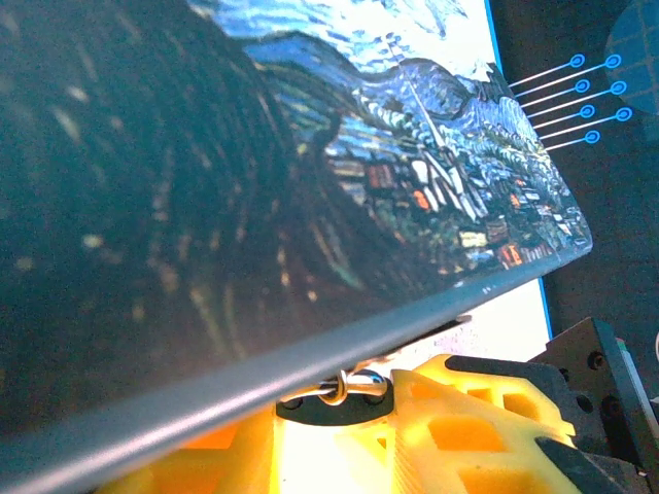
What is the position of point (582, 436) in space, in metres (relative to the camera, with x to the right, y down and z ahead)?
(0.075, 0.056, 0.117)

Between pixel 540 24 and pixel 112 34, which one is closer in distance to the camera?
pixel 112 34

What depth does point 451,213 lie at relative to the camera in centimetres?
6.7

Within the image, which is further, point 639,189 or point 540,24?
point 540,24

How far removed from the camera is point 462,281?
61mm

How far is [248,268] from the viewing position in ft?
0.131

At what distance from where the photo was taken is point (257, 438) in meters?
0.063

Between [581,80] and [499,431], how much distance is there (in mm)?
652

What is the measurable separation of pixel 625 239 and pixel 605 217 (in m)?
0.038

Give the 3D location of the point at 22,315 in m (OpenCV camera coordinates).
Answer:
(-0.022, 0.005, 0.028)

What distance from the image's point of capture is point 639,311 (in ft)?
1.765

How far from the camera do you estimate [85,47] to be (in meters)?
0.035

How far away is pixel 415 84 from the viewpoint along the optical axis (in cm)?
7.6

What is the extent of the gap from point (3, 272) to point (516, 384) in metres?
0.133

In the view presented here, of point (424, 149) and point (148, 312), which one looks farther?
point (424, 149)

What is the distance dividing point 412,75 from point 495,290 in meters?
0.043

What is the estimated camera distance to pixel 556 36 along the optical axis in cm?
57.6
